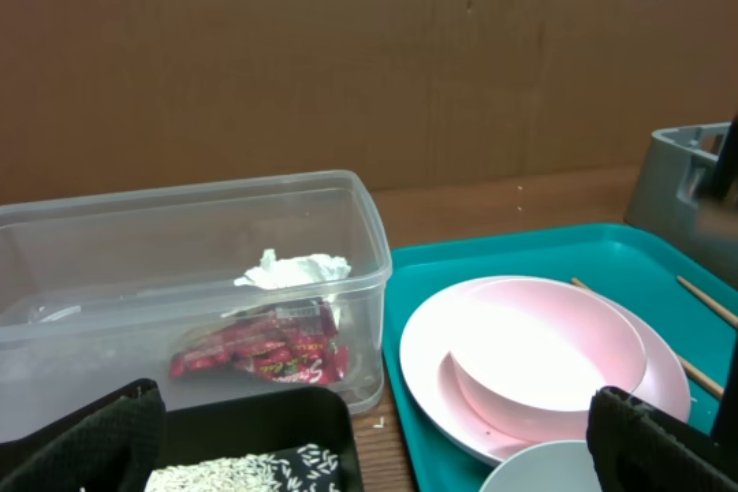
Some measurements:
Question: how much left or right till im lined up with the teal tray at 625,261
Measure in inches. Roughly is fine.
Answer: 10 in to the right

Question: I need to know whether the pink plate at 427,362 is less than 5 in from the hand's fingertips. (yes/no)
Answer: no

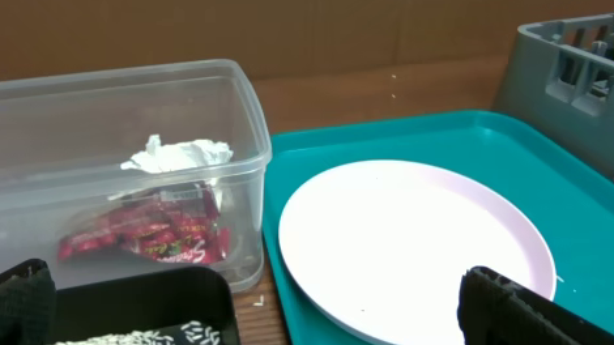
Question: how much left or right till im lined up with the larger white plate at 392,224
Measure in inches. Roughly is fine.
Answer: 4 in to the right

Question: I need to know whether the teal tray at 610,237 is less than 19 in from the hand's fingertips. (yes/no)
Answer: yes

